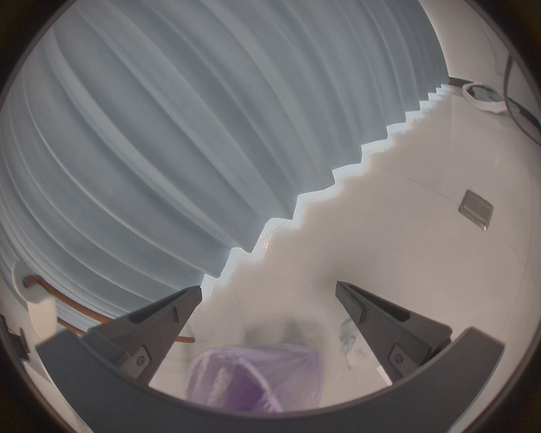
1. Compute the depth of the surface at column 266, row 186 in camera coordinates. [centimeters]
50.2 centimetres
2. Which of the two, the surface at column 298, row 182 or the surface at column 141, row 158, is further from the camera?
the surface at column 298, row 182
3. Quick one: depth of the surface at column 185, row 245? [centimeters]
51.3 centimetres
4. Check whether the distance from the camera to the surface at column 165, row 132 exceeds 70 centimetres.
no
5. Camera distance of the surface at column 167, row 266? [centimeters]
53.9 centimetres
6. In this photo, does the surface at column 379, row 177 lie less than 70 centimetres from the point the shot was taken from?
yes
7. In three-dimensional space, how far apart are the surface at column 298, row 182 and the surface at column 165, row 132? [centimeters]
49.1 centimetres
